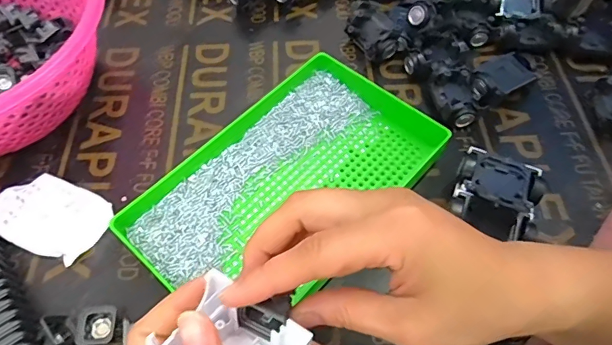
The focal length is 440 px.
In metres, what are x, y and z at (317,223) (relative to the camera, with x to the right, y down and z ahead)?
(0.005, 0.024, 0.205)

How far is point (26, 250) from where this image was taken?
0.359 meters

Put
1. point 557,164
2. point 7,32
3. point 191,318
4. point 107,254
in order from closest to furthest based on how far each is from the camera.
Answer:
1. point 191,318
2. point 107,254
3. point 557,164
4. point 7,32

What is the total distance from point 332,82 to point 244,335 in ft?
0.883

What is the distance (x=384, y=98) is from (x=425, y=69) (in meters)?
0.066

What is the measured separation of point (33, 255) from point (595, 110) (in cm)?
51.2

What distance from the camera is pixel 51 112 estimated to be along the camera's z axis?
0.382 metres

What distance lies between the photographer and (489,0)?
1.579ft

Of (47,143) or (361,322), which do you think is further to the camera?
(47,143)

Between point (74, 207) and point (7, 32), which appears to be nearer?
point (74, 207)

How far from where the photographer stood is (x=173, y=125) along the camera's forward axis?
0.430 meters

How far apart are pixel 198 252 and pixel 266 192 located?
2.91 inches

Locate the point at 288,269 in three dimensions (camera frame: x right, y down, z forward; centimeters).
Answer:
(-0.7, 4.1, 19.0)

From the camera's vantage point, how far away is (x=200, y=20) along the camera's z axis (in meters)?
0.506

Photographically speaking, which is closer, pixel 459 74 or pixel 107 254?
pixel 107 254

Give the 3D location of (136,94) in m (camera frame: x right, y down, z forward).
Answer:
(-0.172, -0.079, 0.451)

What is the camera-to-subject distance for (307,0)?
52.5cm

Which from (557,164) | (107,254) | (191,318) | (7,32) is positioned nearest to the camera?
(191,318)

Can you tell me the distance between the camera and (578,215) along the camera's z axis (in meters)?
0.373

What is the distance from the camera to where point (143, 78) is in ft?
1.517

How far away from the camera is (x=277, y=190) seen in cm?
37.5

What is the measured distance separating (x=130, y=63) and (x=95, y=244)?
0.674 feet

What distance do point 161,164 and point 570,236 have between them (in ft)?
1.169
